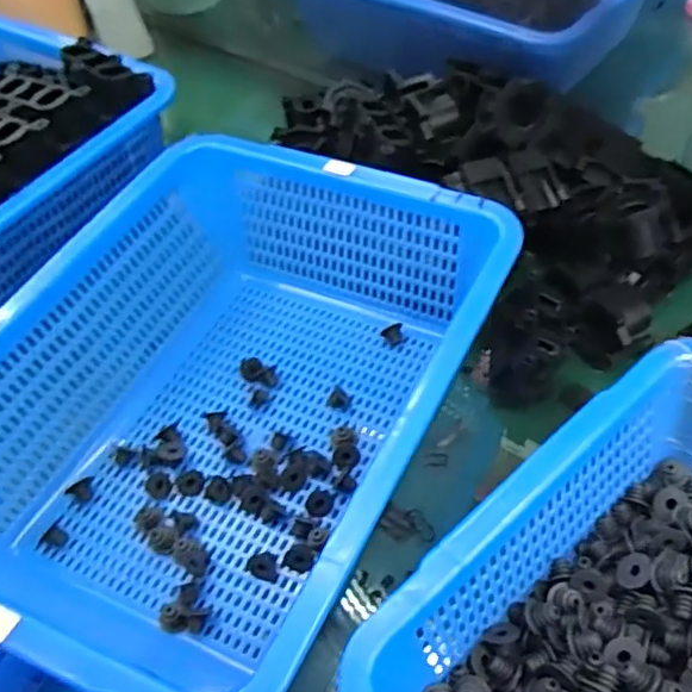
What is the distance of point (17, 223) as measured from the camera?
59.0 cm

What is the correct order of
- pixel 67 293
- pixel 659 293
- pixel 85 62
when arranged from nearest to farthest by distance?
1. pixel 67 293
2. pixel 659 293
3. pixel 85 62

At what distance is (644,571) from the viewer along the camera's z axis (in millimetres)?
359

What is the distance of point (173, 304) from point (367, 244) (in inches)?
6.79

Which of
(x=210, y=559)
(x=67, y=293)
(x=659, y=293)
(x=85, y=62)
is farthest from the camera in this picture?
(x=85, y=62)

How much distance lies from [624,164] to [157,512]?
0.479 m

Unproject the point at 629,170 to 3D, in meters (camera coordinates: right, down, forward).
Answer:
(0.249, -0.151, 0.591)

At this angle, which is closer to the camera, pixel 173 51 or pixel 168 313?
pixel 168 313

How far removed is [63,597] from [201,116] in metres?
0.782

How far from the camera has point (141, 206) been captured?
22.44 inches

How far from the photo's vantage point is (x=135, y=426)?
0.568 m

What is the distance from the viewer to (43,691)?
113.7 centimetres

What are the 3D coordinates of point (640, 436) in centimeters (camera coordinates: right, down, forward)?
(18.5, 5.7, 40.8)

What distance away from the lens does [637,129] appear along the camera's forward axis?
891 millimetres

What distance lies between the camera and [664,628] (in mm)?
342

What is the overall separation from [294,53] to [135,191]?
60.8 cm

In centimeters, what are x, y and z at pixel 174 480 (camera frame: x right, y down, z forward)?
(-12.5, 10.2, 51.9)

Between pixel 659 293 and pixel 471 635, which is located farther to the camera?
pixel 659 293

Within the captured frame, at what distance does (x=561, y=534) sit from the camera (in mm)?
392

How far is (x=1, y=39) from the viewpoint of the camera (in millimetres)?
805

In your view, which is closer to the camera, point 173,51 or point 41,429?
point 41,429

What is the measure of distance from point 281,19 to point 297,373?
0.678 m

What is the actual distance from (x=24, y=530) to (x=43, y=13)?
667mm
